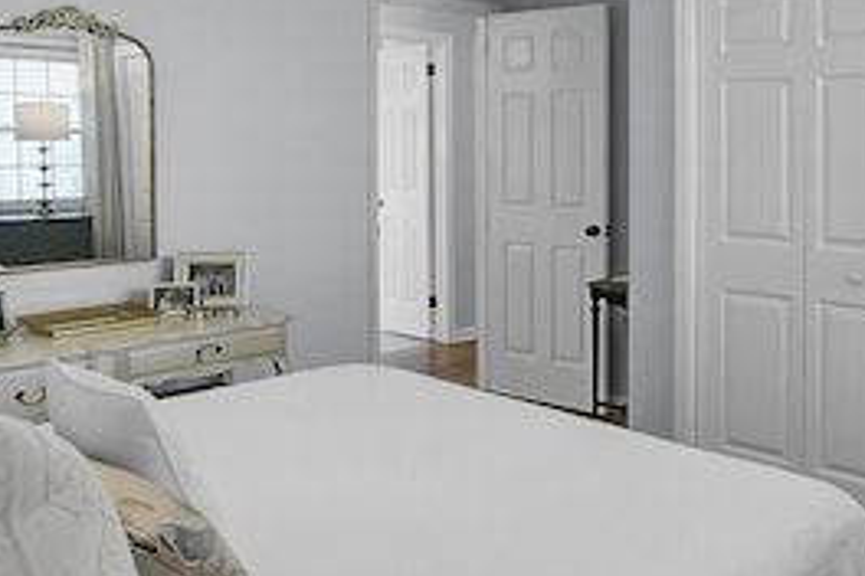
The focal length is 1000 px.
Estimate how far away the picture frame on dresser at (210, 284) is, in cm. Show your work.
Endpoints: (172, 279), (247, 279)
Physical span ~ 27.6 cm
Span in the image = 247 - 172 = 75 px
Distance = focal length * physical span / span in the image = 1000 * 27.6 / 75 = 368.0 cm
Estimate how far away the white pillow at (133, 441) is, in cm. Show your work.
Endpoints: (49, 364), (219, 520)
Physical span ~ 34.7 cm
Span in the image = sqrt((219 - 49)**2 + (520 - 364)**2) = 231 px
Distance = focal length * physical span / span in the image = 1000 * 34.7 / 231 = 150.2 cm
